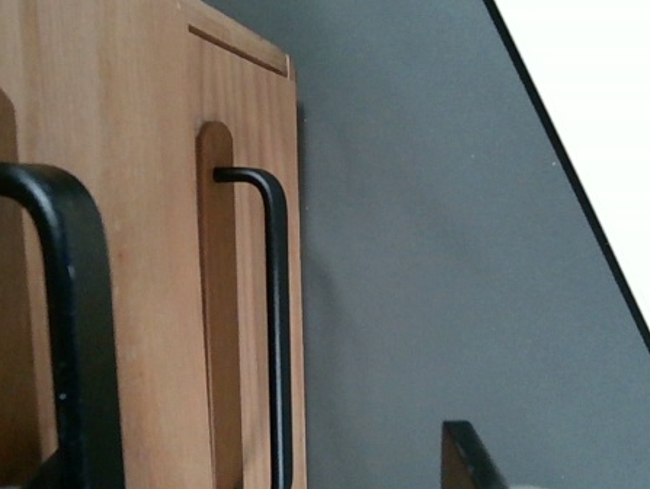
Input: Need depth of the spot at <285, 149> from the camera. Report lengths in cm.
Output: 35.0
Input: What distance separates the spot at <514, 214> from the camera (cm)?
Output: 34.6
Input: Is it the spot at <570, 44> or the spot at <86, 28> that's farther from the camera?
Output: spot at <570, 44>
Input: Give me the range from the camera to the spot at <154, 156>. Report lengths in cm.
Output: 21.6
Input: Camera-to-spot at <432, 128> range (cm)?
Output: 35.5
Input: what is distance of the spot at <149, 409> to the camera
Report lengths in cm.
Output: 20.9
Input: So how far is the spot at <154, 156> from the spot at <514, 214> (cm)?
Output: 22.5
